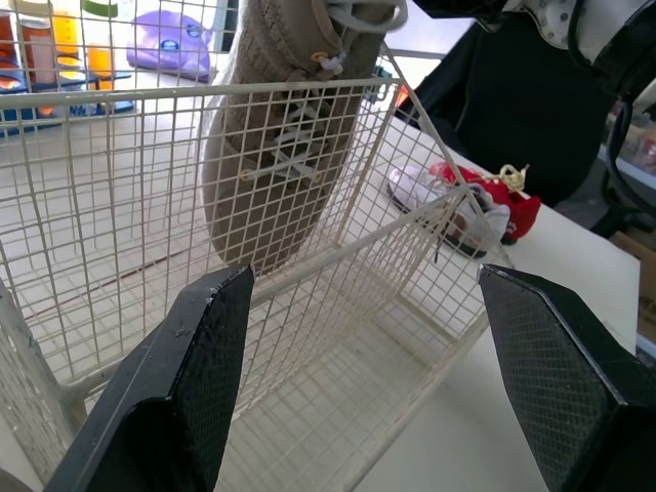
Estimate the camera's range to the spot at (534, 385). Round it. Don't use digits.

Seven centimetres.

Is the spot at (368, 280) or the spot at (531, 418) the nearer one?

The spot at (531, 418).

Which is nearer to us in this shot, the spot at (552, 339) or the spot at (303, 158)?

The spot at (552, 339).

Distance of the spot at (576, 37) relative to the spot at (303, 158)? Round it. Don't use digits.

Twenty-one centimetres.

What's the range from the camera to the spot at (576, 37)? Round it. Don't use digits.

Twenty-eight centimetres.

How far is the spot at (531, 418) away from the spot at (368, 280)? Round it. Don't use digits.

Twenty-six centimetres.

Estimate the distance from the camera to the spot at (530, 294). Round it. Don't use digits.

Eight centimetres.

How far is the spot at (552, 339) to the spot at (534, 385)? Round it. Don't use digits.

One centimetre.

